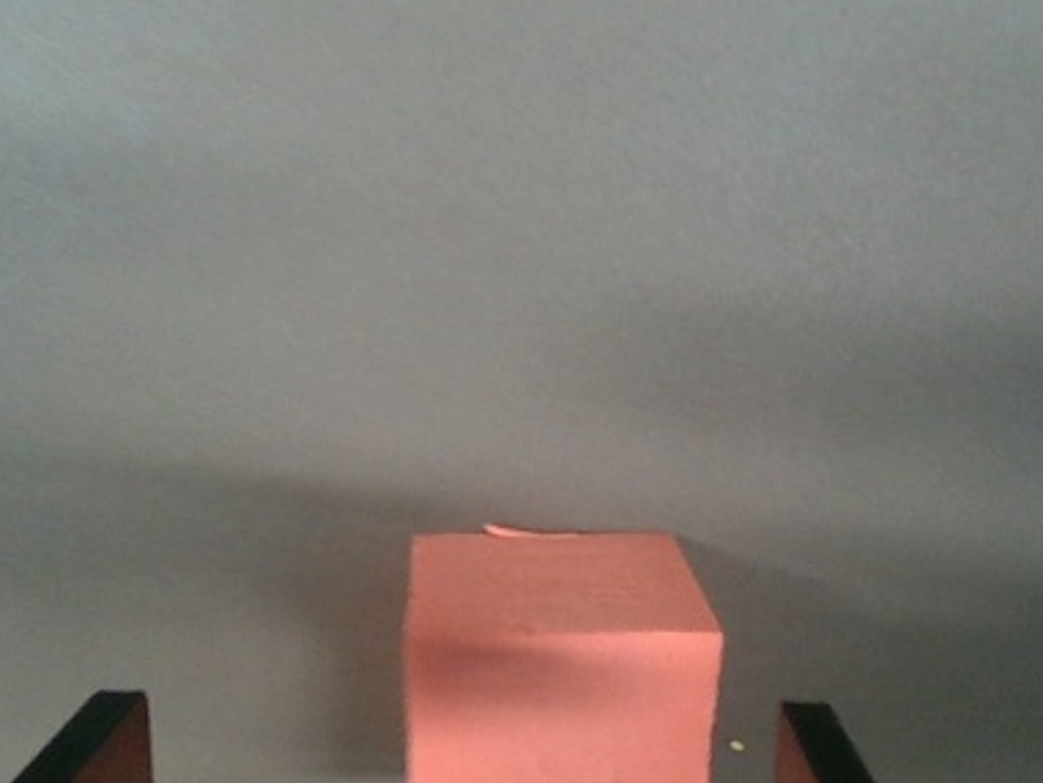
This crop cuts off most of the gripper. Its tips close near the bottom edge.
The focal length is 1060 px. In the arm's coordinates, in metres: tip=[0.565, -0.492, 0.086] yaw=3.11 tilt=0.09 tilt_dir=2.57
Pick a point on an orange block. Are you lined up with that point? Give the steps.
Orange block: at (562, 650)
Going straight down, the gripper lands at: (462, 676)
Error right in the picture ≈ 0.019 m
Error up in the picture ≈ 0.004 m
Picture right, in the arm's axes = (cos(yaw), sin(yaw)) = (cos(3.11), sin(3.11)) = (-1.000, 0.032)
Picture up, in the arm's axes = (-sin(yaw), cos(yaw)) = (-0.032, -1.000)
Move = error right × picture right + error up × picture up = 0.019 × (-1.000, 0.032) + 0.004 × (-0.032, -1.000) = (-0.019, -0.003) m
Target = tip + move = (0.565, -0.492) + (-0.019, -0.003) = (0.546, -0.495) m
Distance to move = √((-0.019)² + (-0.003)²) = 0.019 m
Lined up (within 0.02 m)? 0.019 < 0.02, so yes
